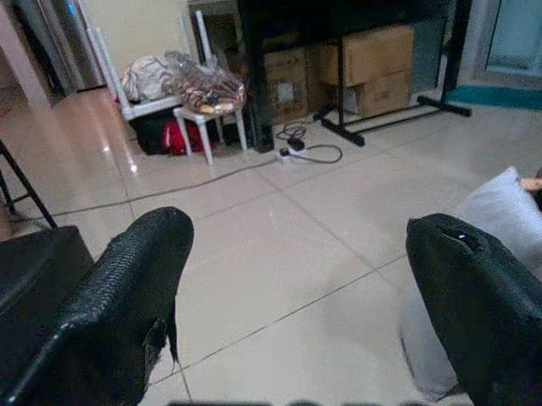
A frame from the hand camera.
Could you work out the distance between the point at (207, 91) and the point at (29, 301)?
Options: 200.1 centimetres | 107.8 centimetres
107.8 centimetres
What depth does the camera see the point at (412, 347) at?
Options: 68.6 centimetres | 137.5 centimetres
68.6 centimetres
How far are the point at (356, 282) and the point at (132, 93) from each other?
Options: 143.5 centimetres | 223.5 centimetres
143.5 centimetres
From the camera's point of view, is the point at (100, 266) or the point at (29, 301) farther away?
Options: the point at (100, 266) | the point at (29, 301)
the point at (29, 301)
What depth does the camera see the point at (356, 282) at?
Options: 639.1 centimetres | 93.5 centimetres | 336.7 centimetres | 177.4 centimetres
93.5 centimetres
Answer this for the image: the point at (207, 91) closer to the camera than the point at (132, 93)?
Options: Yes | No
Yes
